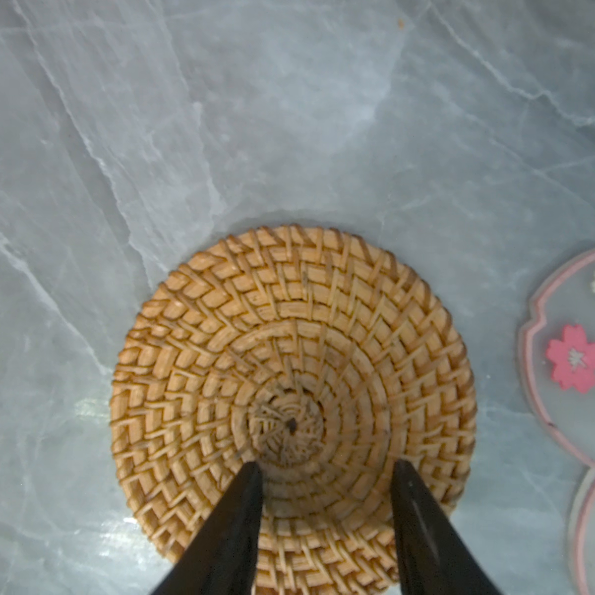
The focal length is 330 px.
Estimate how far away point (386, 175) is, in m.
0.101
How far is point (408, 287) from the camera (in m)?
0.098
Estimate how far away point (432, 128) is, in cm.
10.1
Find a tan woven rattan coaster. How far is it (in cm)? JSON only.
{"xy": [292, 358], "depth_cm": 9.8}
